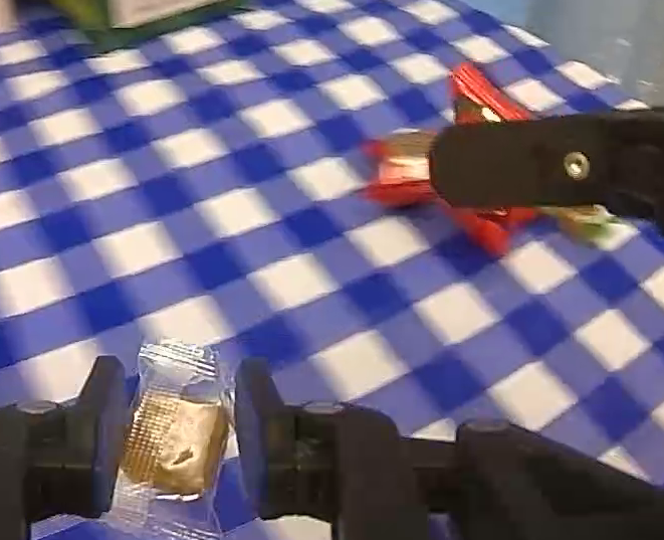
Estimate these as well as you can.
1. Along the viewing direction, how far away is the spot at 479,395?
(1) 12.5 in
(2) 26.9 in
(1)
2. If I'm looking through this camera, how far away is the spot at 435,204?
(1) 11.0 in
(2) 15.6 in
(2)
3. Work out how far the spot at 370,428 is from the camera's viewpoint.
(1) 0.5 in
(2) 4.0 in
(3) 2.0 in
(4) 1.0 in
(2)
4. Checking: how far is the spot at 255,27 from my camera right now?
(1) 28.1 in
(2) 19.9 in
(2)
